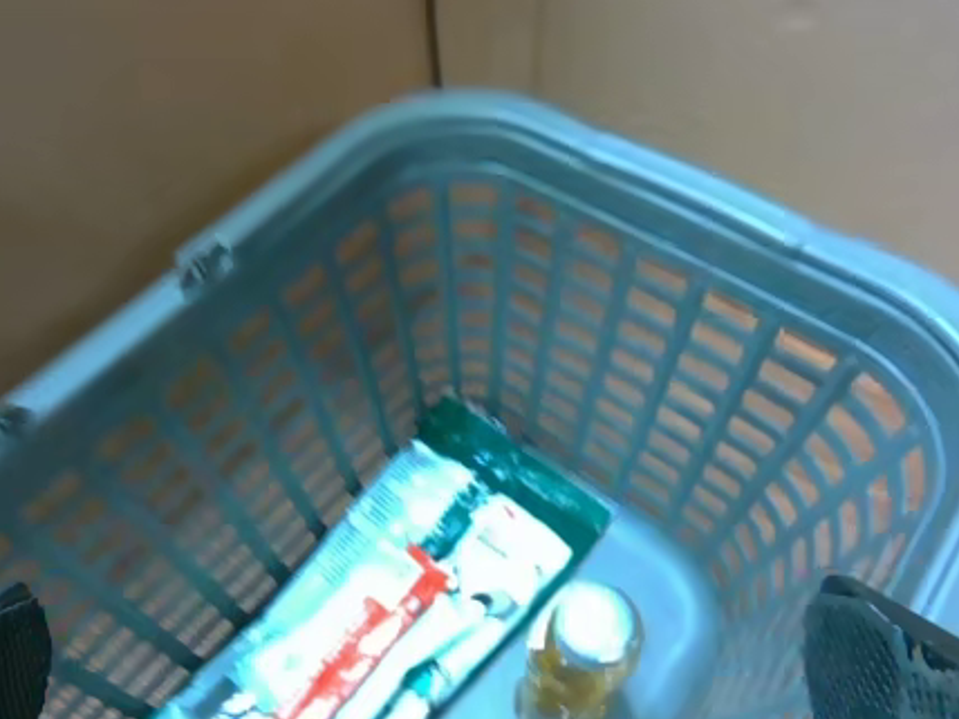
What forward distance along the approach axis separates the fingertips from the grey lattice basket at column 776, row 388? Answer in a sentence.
I'd say 21.4 centimeters.

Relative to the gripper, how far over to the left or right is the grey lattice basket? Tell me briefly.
For the grey lattice basket: 15.6 centimeters to the right.

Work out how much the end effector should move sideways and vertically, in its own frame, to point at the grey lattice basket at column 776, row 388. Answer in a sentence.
To center the grey lattice basket at column 776, row 388 on the tool axis, the gripper moves 15.6 centimeters to the right and 7.9 centimeters down.

